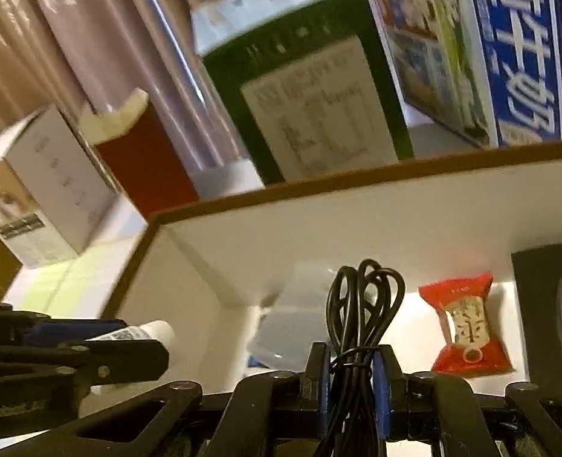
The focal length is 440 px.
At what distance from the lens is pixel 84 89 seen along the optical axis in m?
1.476

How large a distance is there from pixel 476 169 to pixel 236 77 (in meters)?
0.173

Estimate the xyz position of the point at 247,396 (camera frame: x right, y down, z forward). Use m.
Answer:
(-0.007, 0.033, 0.085)

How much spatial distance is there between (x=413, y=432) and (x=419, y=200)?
192 millimetres

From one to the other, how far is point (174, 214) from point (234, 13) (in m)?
0.181

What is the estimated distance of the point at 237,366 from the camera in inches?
13.62

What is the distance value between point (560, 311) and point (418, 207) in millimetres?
106

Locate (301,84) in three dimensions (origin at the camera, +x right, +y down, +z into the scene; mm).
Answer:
(13, -104, 317)

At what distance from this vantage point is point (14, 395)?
0.109 m

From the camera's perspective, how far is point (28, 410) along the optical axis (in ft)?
0.367

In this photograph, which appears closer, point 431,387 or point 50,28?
point 431,387

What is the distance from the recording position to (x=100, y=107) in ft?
4.998

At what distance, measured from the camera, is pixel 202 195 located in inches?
22.30

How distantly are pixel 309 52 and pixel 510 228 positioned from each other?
182 mm

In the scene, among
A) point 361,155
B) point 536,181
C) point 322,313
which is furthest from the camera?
point 361,155

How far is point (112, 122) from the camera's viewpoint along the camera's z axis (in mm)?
475

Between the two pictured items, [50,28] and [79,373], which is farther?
[50,28]

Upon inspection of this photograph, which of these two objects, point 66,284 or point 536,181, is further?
point 66,284

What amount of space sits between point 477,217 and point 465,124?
0.643ft

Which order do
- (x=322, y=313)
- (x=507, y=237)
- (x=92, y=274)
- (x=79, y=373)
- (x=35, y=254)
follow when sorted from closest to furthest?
(x=79, y=373) < (x=507, y=237) < (x=322, y=313) < (x=92, y=274) < (x=35, y=254)

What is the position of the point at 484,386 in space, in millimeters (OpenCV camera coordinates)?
(125, 99, 249)

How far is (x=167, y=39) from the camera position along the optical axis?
130.1 centimetres

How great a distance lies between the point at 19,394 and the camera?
111mm
